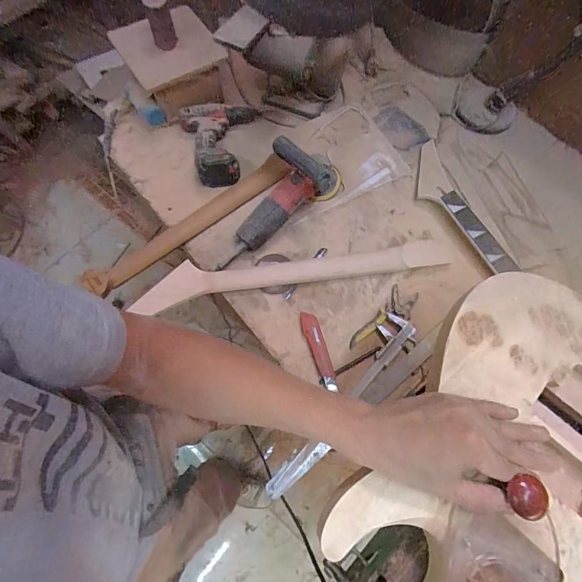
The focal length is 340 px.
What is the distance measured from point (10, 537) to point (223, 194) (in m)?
0.667

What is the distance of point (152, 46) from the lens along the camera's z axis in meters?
0.757

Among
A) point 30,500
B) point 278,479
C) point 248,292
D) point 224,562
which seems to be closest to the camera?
point 30,500

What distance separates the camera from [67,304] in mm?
259

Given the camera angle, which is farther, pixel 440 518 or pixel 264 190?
pixel 264 190

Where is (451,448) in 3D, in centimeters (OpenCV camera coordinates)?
(12.9, 12.6, 28.0)

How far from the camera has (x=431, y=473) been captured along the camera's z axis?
28.5 cm

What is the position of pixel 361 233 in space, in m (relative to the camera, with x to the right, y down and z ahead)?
(0.159, -0.131, 0.766)

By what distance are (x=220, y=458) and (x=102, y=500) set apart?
945mm

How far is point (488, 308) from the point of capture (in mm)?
371

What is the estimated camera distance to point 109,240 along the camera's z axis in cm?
149.7

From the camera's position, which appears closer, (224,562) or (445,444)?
(445,444)

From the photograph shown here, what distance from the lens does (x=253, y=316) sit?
0.688 m

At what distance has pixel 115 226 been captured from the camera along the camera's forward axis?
1493mm

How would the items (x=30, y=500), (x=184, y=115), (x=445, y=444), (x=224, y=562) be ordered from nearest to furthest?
1. (x=30, y=500)
2. (x=445, y=444)
3. (x=184, y=115)
4. (x=224, y=562)

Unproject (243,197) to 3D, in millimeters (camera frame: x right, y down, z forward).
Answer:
(-105, -210, 757)

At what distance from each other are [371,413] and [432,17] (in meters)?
0.945

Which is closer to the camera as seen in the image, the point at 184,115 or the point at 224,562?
the point at 184,115

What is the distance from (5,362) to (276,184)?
0.612 meters

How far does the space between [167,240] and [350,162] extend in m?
0.477

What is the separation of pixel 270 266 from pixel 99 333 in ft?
1.417

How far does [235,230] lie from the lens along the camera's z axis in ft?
2.343

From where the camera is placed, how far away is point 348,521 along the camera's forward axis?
1.021ft
